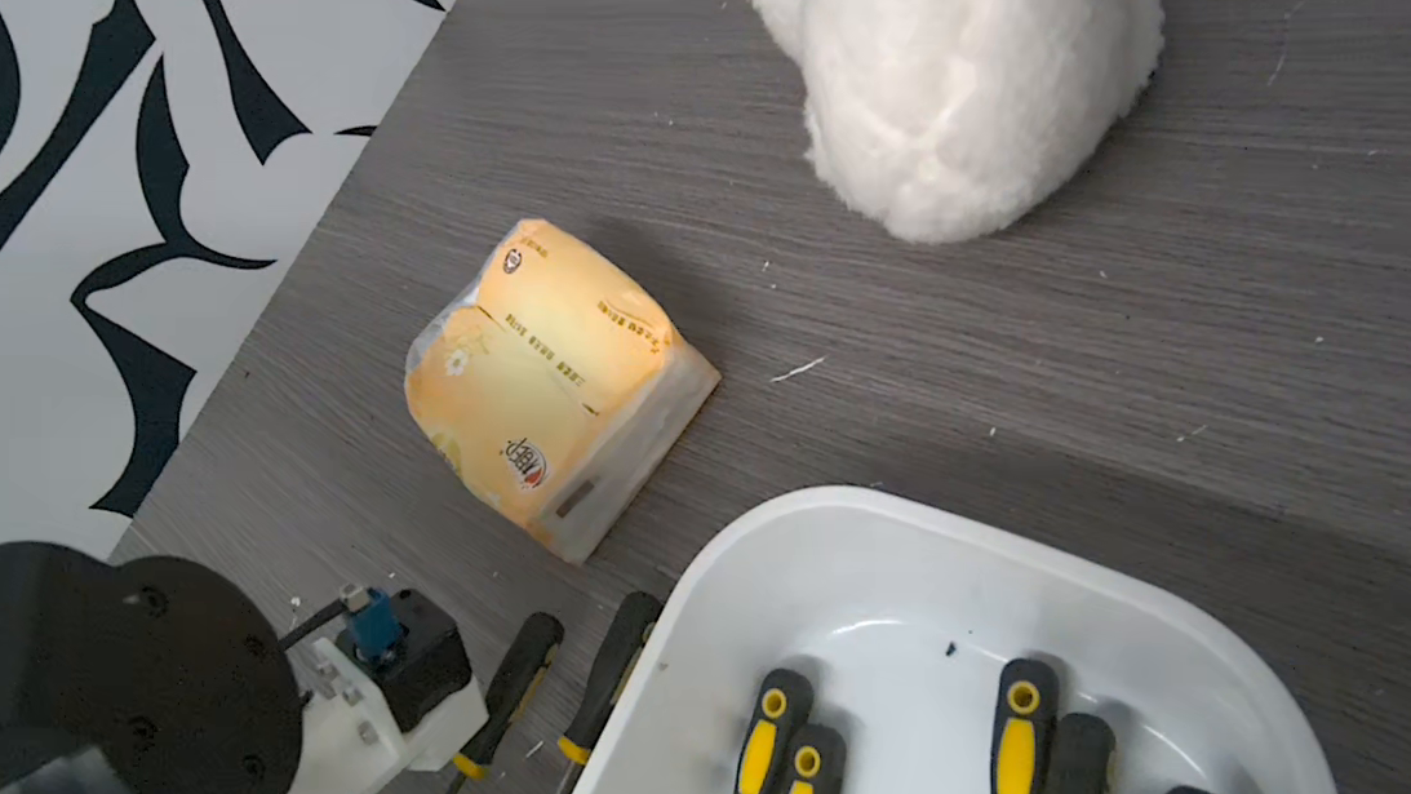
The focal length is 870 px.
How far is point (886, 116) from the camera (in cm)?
26.8
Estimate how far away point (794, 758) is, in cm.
26.4
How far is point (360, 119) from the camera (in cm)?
68.3
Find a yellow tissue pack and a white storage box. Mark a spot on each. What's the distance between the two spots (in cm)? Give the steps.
Yellow tissue pack: at (559, 385), depth: about 35.4 cm
White storage box: at (869, 589), depth: about 26.9 cm
Gap in the image plane: about 12.9 cm
Depth gap = 35.4 - 26.9 = 8.5 cm
Distance = sqrt(gap in the image plane^2 + depth gap^2) = sqrt(12.9^2 + 8.5^2) = 15.4 cm
